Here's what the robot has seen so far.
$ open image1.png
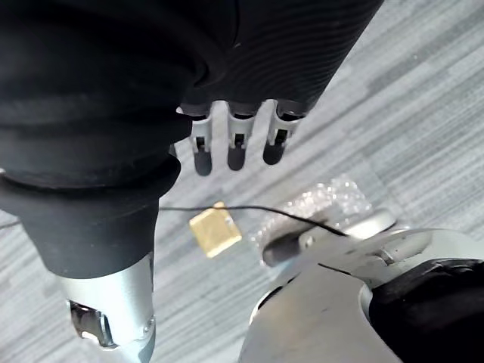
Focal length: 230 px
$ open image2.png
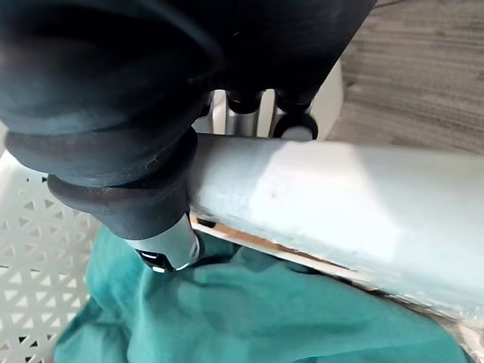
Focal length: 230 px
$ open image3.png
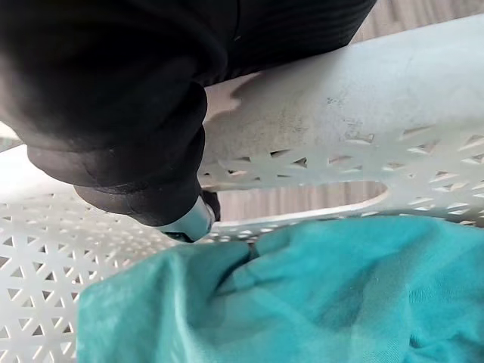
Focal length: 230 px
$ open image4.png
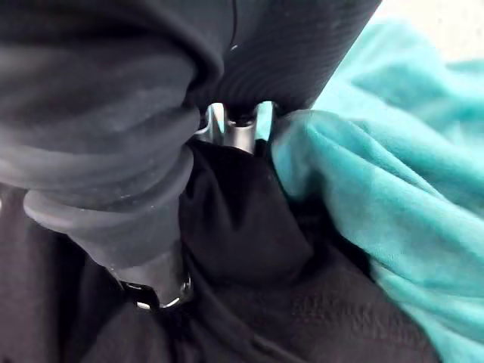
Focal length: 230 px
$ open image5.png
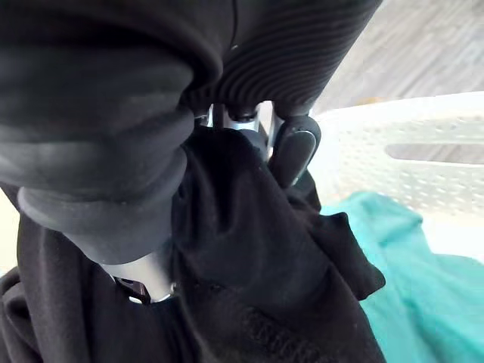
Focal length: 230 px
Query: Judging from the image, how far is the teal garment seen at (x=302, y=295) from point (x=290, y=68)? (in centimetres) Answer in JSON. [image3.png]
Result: {"answer_cm": 11.7}
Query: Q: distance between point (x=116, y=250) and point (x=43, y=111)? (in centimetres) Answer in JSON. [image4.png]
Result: {"answer_cm": 3.9}
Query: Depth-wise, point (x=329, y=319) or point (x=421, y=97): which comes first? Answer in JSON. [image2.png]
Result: {"answer": "point (x=329, y=319)"}
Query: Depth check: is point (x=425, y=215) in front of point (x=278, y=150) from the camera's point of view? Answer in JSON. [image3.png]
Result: {"answer": false}
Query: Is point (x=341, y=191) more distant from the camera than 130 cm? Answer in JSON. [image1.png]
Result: {"answer": false}
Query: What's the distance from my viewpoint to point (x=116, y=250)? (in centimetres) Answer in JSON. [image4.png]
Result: {"answer_cm": 6.5}
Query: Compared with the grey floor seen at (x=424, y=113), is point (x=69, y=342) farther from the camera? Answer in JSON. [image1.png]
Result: {"answer": true}
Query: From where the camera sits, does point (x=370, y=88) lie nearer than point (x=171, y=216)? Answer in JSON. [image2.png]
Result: {"answer": false}
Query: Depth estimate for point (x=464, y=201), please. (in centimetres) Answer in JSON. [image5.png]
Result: {"answer_cm": 19.2}
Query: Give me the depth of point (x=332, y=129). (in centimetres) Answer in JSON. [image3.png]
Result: {"answer_cm": 7.7}
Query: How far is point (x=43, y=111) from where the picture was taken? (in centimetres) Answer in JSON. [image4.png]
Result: {"answer_cm": 4.2}
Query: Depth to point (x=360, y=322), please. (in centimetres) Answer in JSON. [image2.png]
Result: {"answer_cm": 11.0}
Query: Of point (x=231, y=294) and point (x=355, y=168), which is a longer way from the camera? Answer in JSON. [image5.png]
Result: {"answer": "point (x=355, y=168)"}
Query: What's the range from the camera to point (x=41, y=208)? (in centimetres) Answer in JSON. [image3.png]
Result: {"answer_cm": 15.5}
